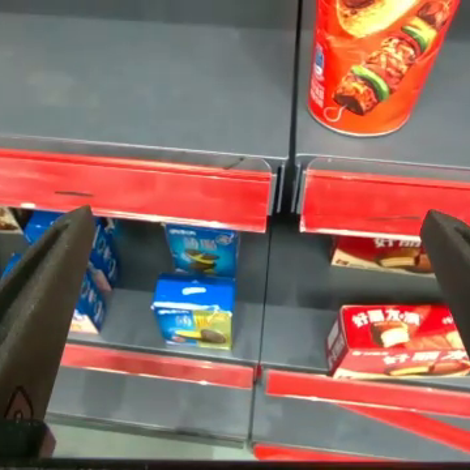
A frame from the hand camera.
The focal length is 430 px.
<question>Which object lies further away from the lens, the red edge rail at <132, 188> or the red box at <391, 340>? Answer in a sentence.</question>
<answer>Between the red edge rail at <132, 188> and the red box at <391, 340>, the object deeper in the scene is the red box.</answer>
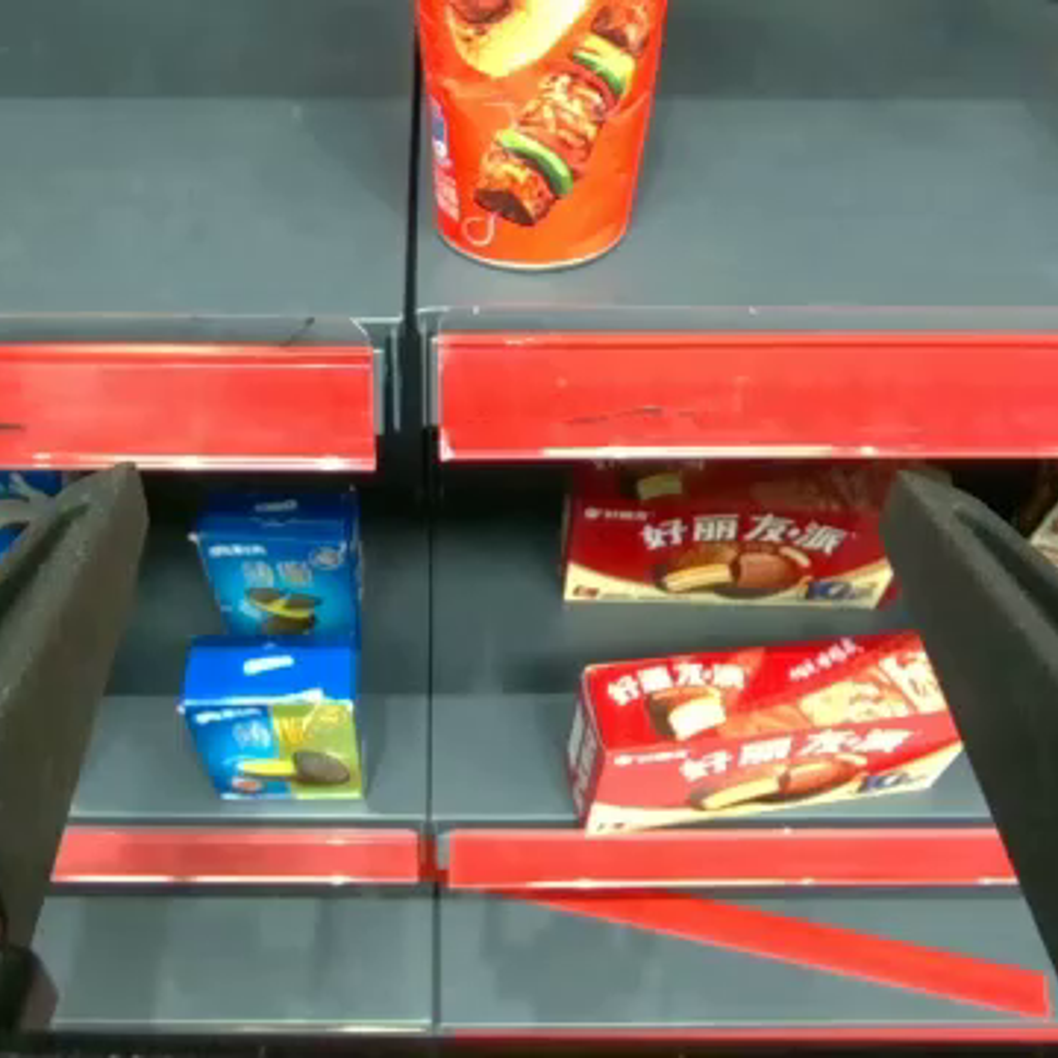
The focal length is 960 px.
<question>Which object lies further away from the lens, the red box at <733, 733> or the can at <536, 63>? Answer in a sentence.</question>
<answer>Between the red box at <733, 733> and the can at <536, 63>, the object deeper in the scene is the red box.</answer>
